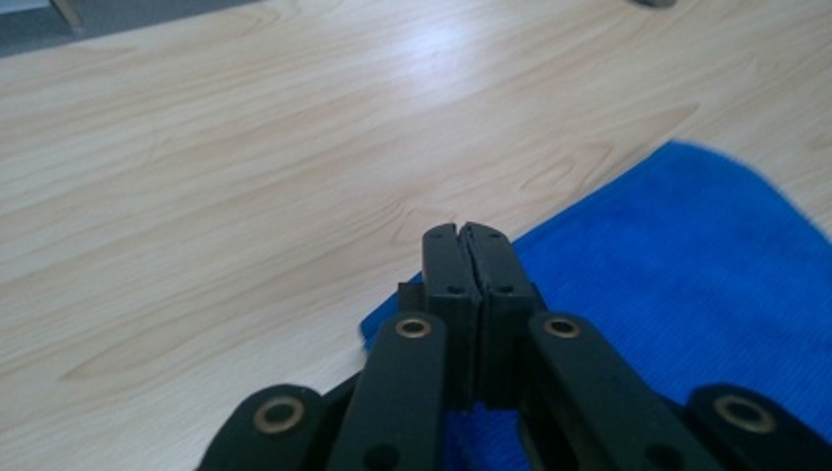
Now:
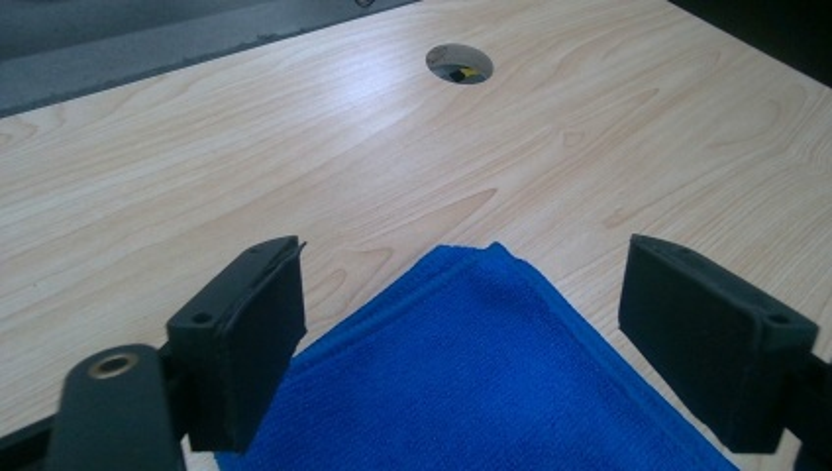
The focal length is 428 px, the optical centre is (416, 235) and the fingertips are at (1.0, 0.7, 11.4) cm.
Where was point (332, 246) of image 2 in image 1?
[556, 138]
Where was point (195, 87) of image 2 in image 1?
out of view
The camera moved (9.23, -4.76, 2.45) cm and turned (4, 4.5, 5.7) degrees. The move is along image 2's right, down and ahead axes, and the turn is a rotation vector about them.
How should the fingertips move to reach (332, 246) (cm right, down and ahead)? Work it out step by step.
In image 1: (556, 138)
Lens distortion: small
Without the rotation = (556, 138) rotated by (-4, -4.5, -5.7) degrees = (510, 159)
Shift in x = 510 - 332 = 178 px
Pixels from centre = 510 - 416 = 94 px
Depth = (focal length · move right - pixels from centre · move ahead) / shift = (428 · 9.23 - 94 · 2.45) / 178 = (3950.44 - 230.3) / 178 = 3720.14 / 178 = 20.9 cm
Right of the camera = (x - centre x) · depth / focal length = (332 - 416) · 20.9 / 428 = -4.1 cm
Down from the camera = (y - centre y) · depth / focal length = (246 - 235) · 20.9 / 428 = 0.5 cm
Offset = (right, down, depth) - fingertips = (-4.1, 0.5, 20.9) - (1.0, 0.7, 11.4) = (-5.1, -0.2, 9.5) cm
Between the fingers? no
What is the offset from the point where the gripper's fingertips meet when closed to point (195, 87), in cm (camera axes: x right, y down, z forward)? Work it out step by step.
In image 1: out of view, so can't triangulate
Depth by eye ≈ 26.4 cm
Right of the camera ≈ -13.8 cm
Down from the camera ≈ -9.3 cm
Offset = (right, down, depth) - fingertips = (-13.8, -9.3, 26.4) - (1.0, 0.7, 11.4) = (-14.8, -10.0, 15.0) cm
Between the fingers? no
